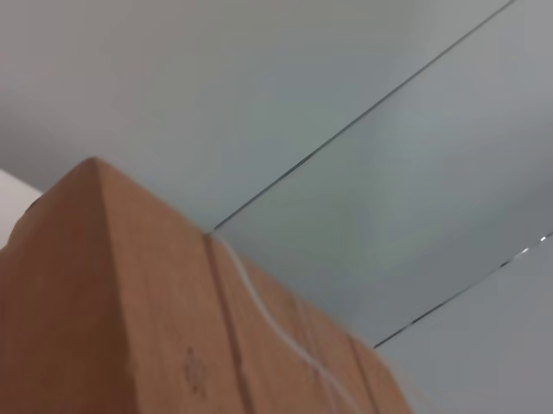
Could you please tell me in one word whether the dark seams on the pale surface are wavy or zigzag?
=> Straight
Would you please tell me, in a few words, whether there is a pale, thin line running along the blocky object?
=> Yes, there is.
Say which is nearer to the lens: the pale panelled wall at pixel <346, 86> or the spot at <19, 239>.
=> The spot at <19, 239> is closer.
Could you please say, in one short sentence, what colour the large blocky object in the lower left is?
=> It is an orange-brown colour.
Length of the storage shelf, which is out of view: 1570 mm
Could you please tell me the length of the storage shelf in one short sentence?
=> The storage shelf is 1570 mm long.
